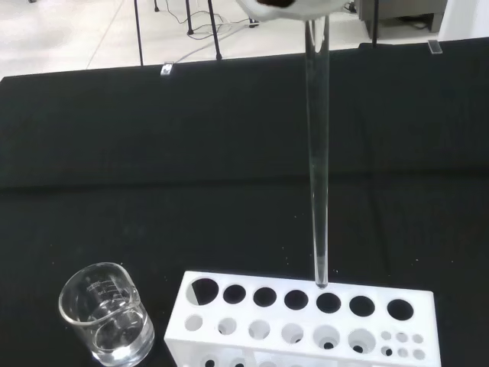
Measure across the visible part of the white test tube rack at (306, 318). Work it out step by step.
True size ~ 23.4 cm
Edge pixels: (170, 319), (435, 319)
Apparent size = 435 - 170 = 265 px
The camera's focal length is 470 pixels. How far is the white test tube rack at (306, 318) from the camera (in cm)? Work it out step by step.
Distance from the camera = focal length * true size / apparent size = 470 * 23.4 / 265 = 41.5 cm
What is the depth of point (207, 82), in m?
0.871
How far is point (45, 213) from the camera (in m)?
0.665
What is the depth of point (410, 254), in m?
0.554
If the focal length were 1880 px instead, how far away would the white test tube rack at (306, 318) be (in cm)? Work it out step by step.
Distance from the camera = focal length * true size / apparent size = 1880 * 23.4 / 265 = 166.0 cm
